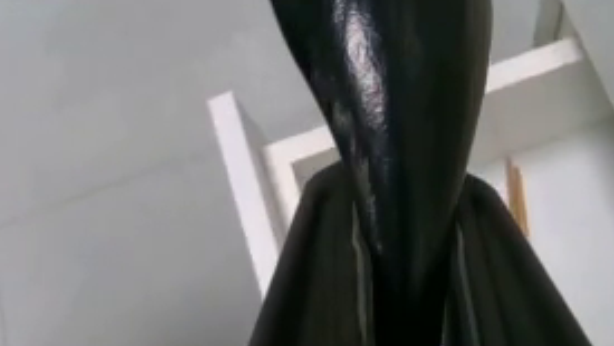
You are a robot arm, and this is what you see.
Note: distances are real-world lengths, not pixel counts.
From the point at <110, 257> to the point at <59, 43> it is 37.4 cm.
Checking the point at <59, 43> against the point at <177, 275>, the farther from the camera turns out to be the point at <59, 43>.
The straight-line distance between the point at <179, 324> and the point at <59, 284> is 20.6 cm.
Measured from the camera, the point at <110, 257> is 108.8 cm away.
Relative to the camera, the point at <224, 59> sits at a depth of 112.0 cm.
Seen from the camera, the point at <56, 313> lies at a depth of 108.5 cm.
As the crow flies, the point at <56, 313> to the point at <177, 275> is 19.5 cm.
The point at <179, 324> sits 103.1 cm from the camera.
